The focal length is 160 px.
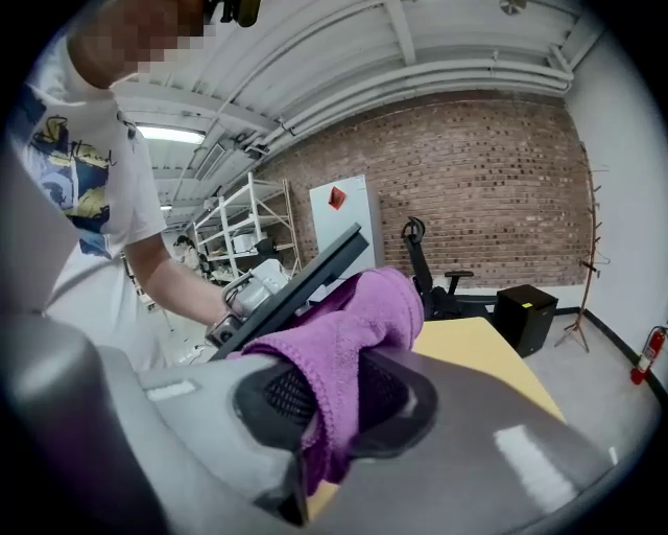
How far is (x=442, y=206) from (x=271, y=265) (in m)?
1.63

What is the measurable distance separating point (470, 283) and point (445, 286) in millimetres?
260

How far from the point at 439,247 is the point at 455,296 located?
83.4 centimetres

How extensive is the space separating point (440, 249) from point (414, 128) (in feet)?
4.11

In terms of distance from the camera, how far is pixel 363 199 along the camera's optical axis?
3.572 ft

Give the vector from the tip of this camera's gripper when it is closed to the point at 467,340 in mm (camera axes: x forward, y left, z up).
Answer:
(286, -418, -178)

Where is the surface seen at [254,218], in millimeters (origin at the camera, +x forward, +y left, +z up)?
(1652, 953, 555)

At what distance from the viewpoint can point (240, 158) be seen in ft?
6.19

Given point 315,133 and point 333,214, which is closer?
point 333,214

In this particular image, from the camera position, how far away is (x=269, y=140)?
5.159ft

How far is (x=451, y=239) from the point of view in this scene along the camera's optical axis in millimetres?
1326

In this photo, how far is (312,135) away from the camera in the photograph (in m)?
1.68

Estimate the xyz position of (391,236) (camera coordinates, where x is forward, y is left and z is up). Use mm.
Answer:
(1601, -574, 323)

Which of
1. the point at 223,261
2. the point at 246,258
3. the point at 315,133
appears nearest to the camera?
the point at 315,133

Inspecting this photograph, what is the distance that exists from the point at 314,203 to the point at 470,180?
1446 mm

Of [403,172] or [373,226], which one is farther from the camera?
[403,172]

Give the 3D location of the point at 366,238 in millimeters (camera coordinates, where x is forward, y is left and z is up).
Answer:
(1160, -220, 213)

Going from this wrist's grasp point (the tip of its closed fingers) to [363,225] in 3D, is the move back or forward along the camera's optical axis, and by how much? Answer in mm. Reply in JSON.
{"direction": "forward", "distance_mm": 1035}

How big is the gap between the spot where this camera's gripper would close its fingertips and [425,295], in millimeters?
993

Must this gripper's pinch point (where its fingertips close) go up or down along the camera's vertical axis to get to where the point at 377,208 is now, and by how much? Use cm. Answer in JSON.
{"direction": "up", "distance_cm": 60.3}

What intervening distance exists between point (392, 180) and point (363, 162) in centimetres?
38.0

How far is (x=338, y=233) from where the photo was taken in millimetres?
1244

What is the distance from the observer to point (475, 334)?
40.0 cm

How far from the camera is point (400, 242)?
5.184 feet

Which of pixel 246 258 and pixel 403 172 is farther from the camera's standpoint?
pixel 246 258

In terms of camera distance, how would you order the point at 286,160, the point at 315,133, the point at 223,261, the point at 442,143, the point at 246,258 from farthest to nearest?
the point at 223,261, the point at 246,258, the point at 286,160, the point at 315,133, the point at 442,143

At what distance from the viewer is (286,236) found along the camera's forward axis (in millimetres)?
2244
